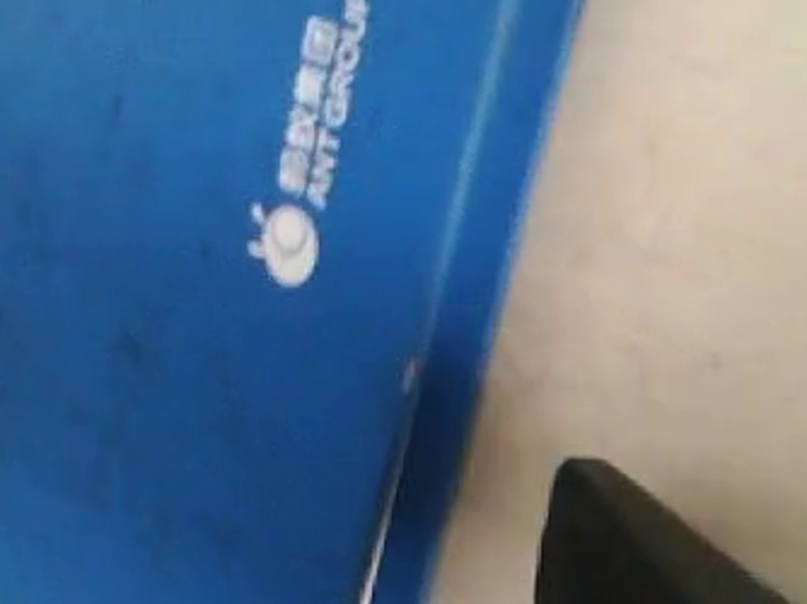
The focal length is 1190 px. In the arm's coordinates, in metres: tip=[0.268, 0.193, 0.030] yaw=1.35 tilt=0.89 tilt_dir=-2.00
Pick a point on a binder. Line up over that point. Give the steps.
Binder: at (158, 80)
Going straight down, the gripper lands at: (420, 478)
Offset right in the image ≈ -0.048 m
Offset up in the image ≈ 0.044 m
Image right, in the arm's axes = (cos(yaw), sin(yaw)) = (cos(1.35), sin(1.35)) = (0.219, 0.976)
Image up, in the arm's axes = (-sin(yaw), cos(yaw)) = (-0.976, 0.219)
Move = offset right × image right + offset up × image up = -0.048 × (0.219, 0.976) + 0.044 × (-0.976, 0.219) = (-0.053, -0.037) m
Goal = tip + move = (0.268, 0.193) + (-0.053, -0.037) = (0.215, 0.156) m
Length of the move = √((-0.053)² + (-0.037)²) = 0.065 m
Lined up to begin with (within 0.02 m)? 0.065 ≥ 0.02, so no
